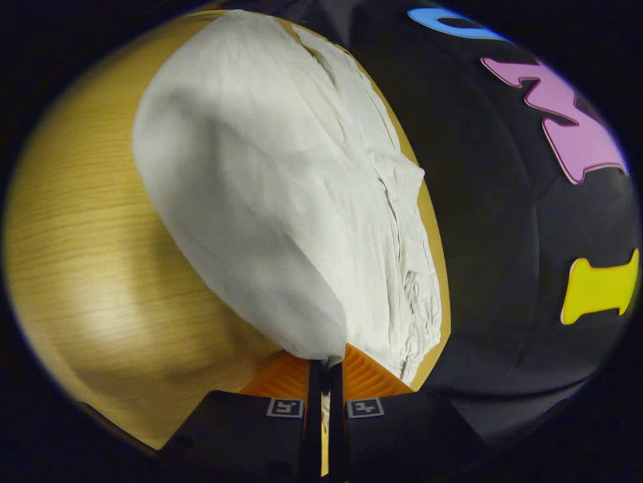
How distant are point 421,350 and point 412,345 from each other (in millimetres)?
39

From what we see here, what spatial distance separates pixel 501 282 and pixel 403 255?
0.30 m

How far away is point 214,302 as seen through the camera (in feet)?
0.32

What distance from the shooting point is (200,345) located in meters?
0.09

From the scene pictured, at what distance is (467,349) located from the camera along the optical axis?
396mm

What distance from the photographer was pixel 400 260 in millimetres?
248

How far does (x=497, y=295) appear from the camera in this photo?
343 millimetres

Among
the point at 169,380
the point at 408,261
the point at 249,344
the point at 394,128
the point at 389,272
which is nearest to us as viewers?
the point at 169,380

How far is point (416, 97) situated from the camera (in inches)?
15.91

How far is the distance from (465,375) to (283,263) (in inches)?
24.87

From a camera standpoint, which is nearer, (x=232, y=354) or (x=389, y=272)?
(x=232, y=354)

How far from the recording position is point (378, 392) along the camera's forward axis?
6.8 cm

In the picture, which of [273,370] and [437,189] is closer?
[273,370]

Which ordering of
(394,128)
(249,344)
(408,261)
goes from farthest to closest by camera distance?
(394,128) > (408,261) > (249,344)

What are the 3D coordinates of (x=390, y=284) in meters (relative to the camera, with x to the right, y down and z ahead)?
(0.067, 0.046, 0.195)

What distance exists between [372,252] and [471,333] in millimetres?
466

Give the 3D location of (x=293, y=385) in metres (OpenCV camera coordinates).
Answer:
(-0.013, 0.073, 0.076)

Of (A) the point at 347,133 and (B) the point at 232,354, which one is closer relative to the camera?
(B) the point at 232,354

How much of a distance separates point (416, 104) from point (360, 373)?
628 millimetres

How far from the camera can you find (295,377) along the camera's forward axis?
0.08 m

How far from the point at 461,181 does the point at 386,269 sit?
0.36 meters

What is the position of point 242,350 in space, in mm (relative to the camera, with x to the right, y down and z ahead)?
(-45, 69, 101)

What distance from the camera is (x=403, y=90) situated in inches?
16.76
